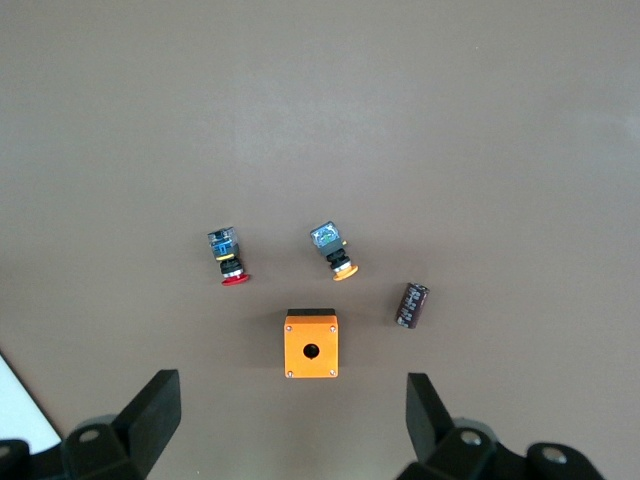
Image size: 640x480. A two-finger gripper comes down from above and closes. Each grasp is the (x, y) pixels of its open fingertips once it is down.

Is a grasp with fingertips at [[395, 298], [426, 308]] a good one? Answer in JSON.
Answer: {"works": true}

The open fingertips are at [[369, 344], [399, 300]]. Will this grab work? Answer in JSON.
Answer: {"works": false, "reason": "finger_hits_object"}

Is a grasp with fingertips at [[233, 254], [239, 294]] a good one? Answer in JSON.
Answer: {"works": false, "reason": "finger_hits_object"}

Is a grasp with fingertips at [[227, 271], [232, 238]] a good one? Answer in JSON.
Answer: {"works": false, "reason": "too_narrow"}

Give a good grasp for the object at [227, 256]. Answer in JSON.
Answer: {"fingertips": [[209, 230], [250, 279]]}

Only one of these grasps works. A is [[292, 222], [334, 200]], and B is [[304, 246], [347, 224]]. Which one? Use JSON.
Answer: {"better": "B", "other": "misses"}

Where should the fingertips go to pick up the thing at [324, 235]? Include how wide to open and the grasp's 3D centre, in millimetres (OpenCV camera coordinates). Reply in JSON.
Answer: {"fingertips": [[317, 258], [349, 241]], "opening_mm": 53, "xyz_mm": [15, 12, 557]}

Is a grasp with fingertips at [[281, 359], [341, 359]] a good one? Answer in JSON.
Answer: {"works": true}

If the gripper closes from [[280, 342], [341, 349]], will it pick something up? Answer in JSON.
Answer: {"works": true}

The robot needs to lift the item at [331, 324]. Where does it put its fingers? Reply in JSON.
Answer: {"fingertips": [[279, 342], [342, 341]]}

